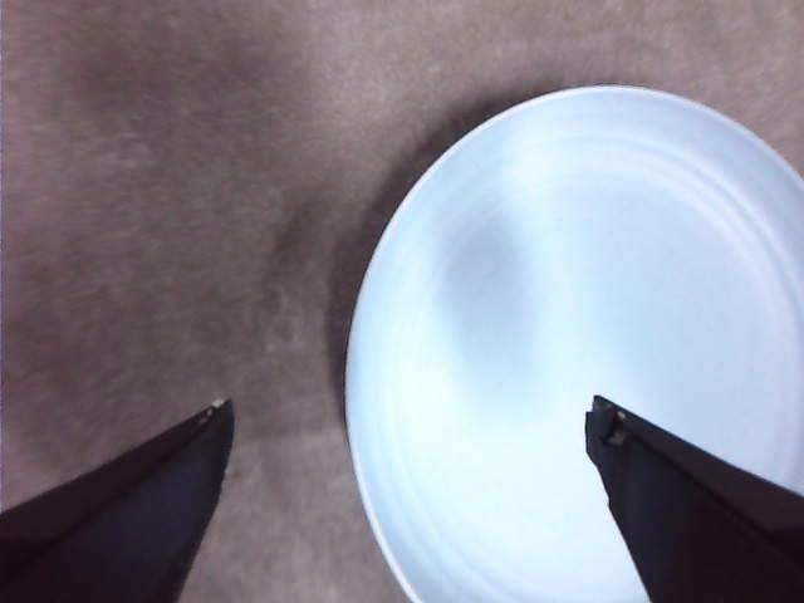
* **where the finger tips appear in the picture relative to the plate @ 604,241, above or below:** below
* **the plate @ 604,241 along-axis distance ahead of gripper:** 10.7 centimeters
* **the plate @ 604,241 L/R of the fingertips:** right
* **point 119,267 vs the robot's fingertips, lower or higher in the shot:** higher
